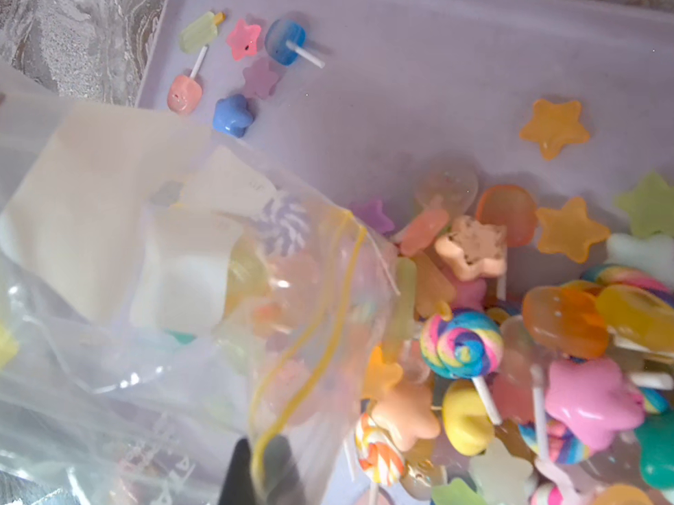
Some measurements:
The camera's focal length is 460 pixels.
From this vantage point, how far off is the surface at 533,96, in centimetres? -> 19.2 centimetres from the camera.
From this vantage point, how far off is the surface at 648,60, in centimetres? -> 17.8 centimetres from the camera.
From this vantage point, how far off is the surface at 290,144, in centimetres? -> 23.5 centimetres from the camera.
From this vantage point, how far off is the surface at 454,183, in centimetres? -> 20.2 centimetres from the camera.
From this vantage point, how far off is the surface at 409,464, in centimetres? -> 20.5 centimetres from the camera.
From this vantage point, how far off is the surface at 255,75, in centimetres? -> 23.8 centimetres from the camera.
